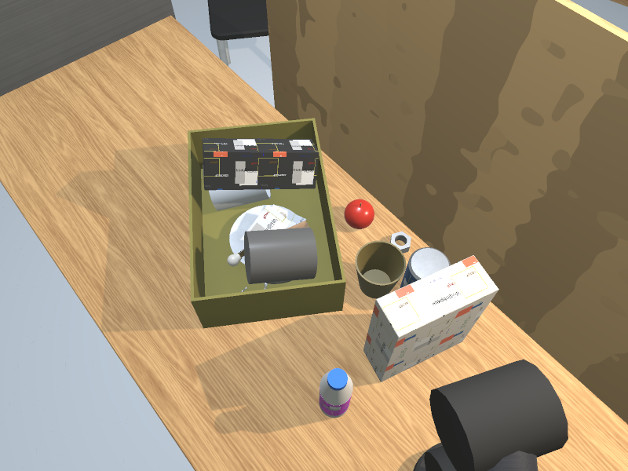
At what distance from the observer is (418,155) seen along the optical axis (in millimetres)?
1492

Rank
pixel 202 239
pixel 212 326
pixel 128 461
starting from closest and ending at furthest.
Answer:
pixel 212 326, pixel 202 239, pixel 128 461

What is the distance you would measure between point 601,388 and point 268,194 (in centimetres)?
108.0

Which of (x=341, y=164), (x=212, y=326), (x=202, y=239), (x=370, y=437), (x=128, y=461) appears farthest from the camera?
(x=341, y=164)

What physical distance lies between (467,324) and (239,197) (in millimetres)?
495

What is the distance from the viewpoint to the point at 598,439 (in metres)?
0.866

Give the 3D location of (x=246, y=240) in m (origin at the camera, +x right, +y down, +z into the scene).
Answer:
(-0.117, 0.009, 0.904)

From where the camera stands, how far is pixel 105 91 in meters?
1.286

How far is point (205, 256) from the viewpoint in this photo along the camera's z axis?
41.00 inches

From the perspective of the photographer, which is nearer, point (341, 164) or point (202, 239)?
point (202, 239)

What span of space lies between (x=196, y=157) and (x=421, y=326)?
62.1cm

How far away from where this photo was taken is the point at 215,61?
1.344m

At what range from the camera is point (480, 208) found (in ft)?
4.614

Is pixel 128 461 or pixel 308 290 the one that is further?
pixel 128 461

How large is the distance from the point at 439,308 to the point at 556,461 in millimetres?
353

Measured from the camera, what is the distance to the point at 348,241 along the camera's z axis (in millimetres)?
1064

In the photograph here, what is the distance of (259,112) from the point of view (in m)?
1.251

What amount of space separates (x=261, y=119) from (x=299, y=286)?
520 millimetres

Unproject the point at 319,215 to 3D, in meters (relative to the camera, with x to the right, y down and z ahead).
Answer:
(0.012, -0.042, 1.094)

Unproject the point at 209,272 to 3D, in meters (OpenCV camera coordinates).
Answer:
(-0.203, 0.071, 1.023)

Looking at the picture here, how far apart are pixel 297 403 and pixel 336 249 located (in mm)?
274

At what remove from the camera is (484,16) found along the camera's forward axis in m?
1.050

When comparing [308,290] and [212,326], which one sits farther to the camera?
[212,326]
